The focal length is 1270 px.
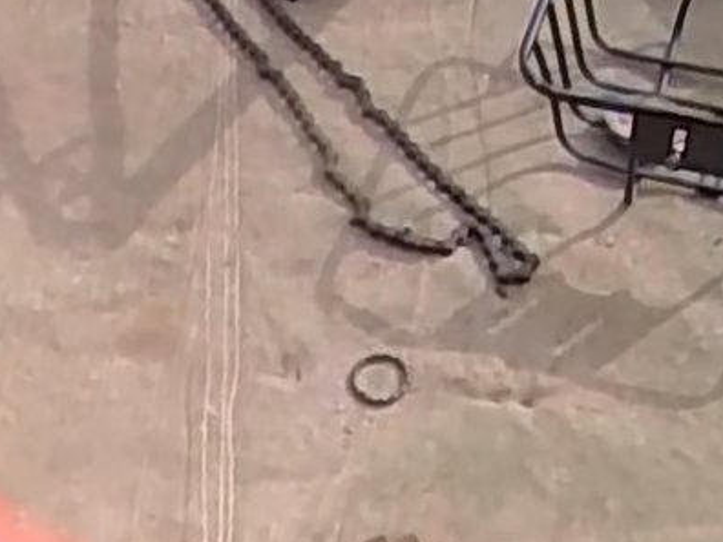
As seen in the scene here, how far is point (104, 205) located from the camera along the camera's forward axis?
0.878m

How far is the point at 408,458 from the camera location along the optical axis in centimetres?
74.8

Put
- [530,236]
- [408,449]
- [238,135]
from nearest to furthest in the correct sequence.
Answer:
[408,449]
[530,236]
[238,135]

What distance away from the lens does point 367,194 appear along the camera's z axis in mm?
862

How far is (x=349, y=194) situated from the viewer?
86.6cm

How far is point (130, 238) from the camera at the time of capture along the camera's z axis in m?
0.857

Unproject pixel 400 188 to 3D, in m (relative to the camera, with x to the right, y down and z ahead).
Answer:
(0.027, -0.056, 0.864)

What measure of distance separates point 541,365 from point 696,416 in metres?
0.094

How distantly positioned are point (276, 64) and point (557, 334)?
308 millimetres

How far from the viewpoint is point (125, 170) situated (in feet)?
2.941

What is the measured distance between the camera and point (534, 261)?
0.821 metres

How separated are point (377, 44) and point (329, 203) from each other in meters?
0.151

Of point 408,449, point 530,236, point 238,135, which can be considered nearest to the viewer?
point 408,449

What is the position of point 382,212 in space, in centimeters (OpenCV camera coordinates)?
(1.4, -4.0, 85.4)

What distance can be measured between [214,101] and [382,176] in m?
0.153

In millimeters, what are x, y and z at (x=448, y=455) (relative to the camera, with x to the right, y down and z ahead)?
(50, 106, 746)

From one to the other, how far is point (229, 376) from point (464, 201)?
195mm

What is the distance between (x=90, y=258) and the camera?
850mm

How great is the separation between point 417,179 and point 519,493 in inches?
9.40

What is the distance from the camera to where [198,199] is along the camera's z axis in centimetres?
87.4

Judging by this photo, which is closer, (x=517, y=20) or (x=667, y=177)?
(x=667, y=177)

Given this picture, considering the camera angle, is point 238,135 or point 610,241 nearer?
point 610,241

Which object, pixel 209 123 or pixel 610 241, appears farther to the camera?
pixel 209 123
